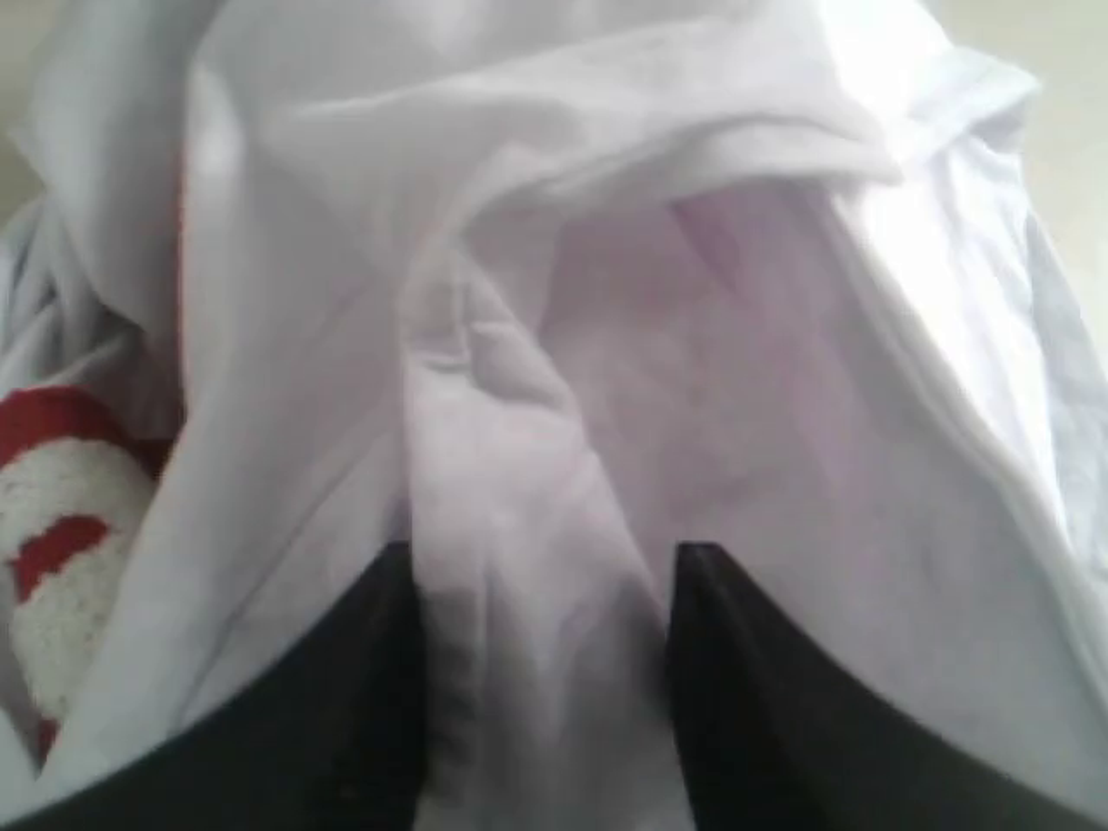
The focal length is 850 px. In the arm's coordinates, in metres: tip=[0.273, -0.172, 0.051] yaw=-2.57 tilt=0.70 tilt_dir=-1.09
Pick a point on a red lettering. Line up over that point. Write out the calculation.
Red lettering: pixel (63, 527)
Where the gripper would land: (562, 604)
Error right in the image ≈ -0.080 m
Error up in the image ≈ 0.013 m
Image right, in the arm's axes = (cos(yaw), sin(yaw)) = (cos(-2.57), sin(-2.57)) = (-0.841, -0.541)
Image up, in the arm's axes = (-sin(yaw), cos(yaw)) = (0.541, -0.841)
Move = error right × image right + error up × image up = -0.080 × (-0.841, -0.541) + 0.013 × (0.541, -0.841) = (0.074, 0.032) m
New position = tip + move = (0.273, -0.172) + (0.074, 0.032) = (0.347, -0.140) m
Length of the move = √(0.074² + 0.032²) = 0.081 m
Lined up before moving (within 0.02 m)? 0.081 ≥ 0.02, so no
